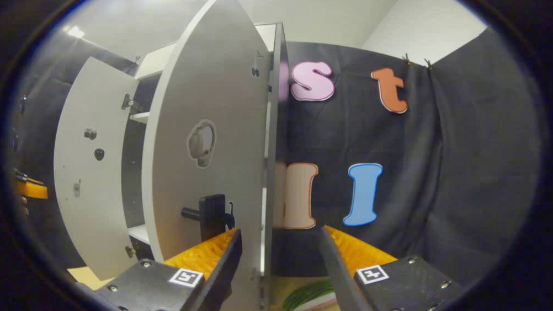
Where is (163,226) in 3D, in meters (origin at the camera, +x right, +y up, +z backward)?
(-0.081, -0.057, -0.099)

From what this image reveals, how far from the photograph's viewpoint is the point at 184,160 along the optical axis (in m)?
0.129

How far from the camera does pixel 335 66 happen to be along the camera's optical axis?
0.726m

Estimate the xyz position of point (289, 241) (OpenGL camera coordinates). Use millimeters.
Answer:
(58, -439, -714)

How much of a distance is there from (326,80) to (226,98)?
68.1 cm

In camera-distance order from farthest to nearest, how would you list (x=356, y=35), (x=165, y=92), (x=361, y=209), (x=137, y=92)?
(x=356, y=35)
(x=361, y=209)
(x=137, y=92)
(x=165, y=92)

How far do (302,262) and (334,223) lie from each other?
277mm

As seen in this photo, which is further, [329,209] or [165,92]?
[329,209]

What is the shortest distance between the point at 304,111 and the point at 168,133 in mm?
677

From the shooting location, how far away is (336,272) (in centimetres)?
8.0

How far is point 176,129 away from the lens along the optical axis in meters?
0.119

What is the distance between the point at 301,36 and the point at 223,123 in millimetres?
2206

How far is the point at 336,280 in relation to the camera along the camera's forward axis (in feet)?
0.245

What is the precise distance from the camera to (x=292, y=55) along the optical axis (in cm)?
73.9

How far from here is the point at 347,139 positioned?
2.339 ft

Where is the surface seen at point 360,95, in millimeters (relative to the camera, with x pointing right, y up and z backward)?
(390, 319, -714)

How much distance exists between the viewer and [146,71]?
1.469 feet

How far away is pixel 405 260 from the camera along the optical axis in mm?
60

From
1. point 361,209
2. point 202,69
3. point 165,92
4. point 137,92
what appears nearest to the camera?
point 165,92

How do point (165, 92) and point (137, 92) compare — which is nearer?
point (165, 92)

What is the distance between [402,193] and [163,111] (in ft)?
3.072

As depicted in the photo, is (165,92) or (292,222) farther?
(292,222)

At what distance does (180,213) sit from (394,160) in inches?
33.67
